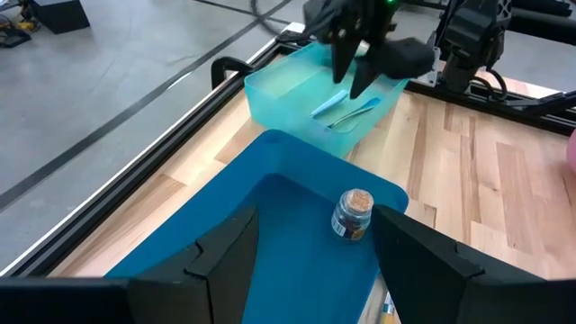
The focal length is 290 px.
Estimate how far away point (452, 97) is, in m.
0.562
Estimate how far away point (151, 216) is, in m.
0.344
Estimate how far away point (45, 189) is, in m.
1.428
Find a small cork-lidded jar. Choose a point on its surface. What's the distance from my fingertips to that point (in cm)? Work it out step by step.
Where the fingertips would meet: at (317, 216), depth ~ 11.0 cm
Small cork-lidded jar: at (351, 214), depth ~ 30.7 cm
Forward = object depth - fingertip depth = 30.7 - 11.0 = 19.7 cm
Right of the fingertips ~ 5.4 cm
Down from the fingertips ~ 3.3 cm
Total distance = sqrt(forward**2 + right**2 + down**2) = sqrt(19.7**2 + 5.4**2 + 3.3**2) = 20.7 cm
